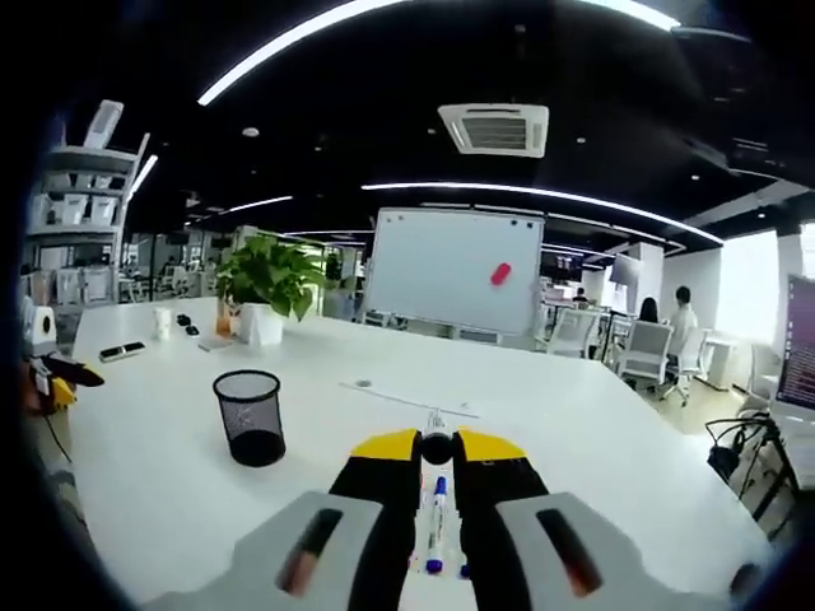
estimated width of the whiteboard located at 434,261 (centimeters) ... 59.3
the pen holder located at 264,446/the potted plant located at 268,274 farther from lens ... potted plant
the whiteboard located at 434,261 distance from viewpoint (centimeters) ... 136.4
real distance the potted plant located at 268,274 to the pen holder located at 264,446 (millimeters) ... 522
